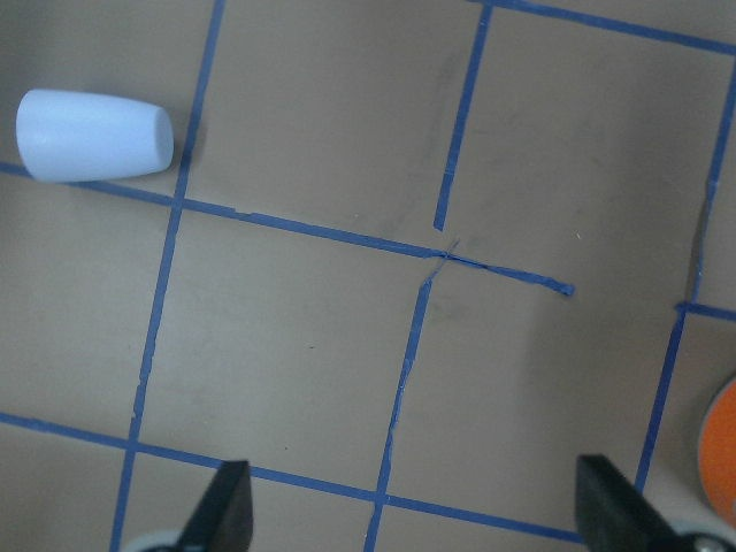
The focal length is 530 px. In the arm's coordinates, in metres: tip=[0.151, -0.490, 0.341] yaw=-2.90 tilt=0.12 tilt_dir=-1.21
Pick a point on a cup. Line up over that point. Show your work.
Cup: pixel (77, 137)
Going straight down, the gripper lands at: (392, 344)
Gap right in the image ≈ -0.254 m
Gap up in the image ≈ 0.184 m
Image right, in the arm's axes = (cos(yaw), sin(yaw)) = (cos(-2.90), sin(-2.90)) = (-0.971, -0.239)
Image up, in the arm's axes = (-sin(yaw), cos(yaw)) = (0.239, -0.971)
Move = gap right × image right + gap up × image up = -0.254 × (-0.971, -0.239) + 0.184 × (0.239, -0.971) = (0.291, -0.118) m
New position = tip + move = (0.151, -0.490) + (0.291, -0.118) = (0.442, -0.608) m
Distance to move = √(0.291² + (-0.118)²) = 0.314 m
Lined up before the move (within 0.02 m)? 0.314 ≥ 0.02, so no
